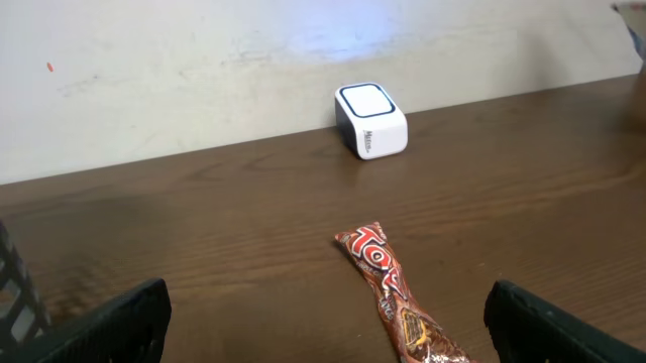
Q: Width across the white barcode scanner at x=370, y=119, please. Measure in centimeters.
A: 10.7 cm
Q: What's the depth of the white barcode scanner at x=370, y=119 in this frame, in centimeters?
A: 49.6 cm
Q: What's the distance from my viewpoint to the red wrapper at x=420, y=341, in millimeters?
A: 235 mm
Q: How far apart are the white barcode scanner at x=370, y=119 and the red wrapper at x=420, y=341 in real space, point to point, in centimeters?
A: 33.5 cm
